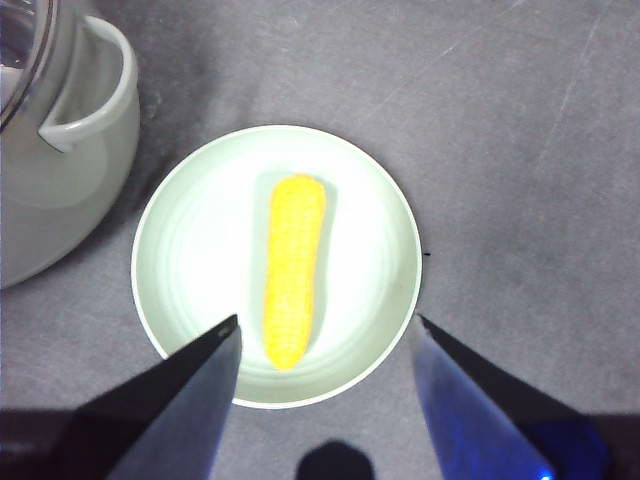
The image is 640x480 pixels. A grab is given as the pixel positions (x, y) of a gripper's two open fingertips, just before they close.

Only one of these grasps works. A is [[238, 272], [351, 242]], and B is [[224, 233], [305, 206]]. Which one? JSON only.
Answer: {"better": "A", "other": "finger_hits_object"}

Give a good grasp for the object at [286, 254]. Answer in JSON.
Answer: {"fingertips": [[256, 271], [329, 273]]}

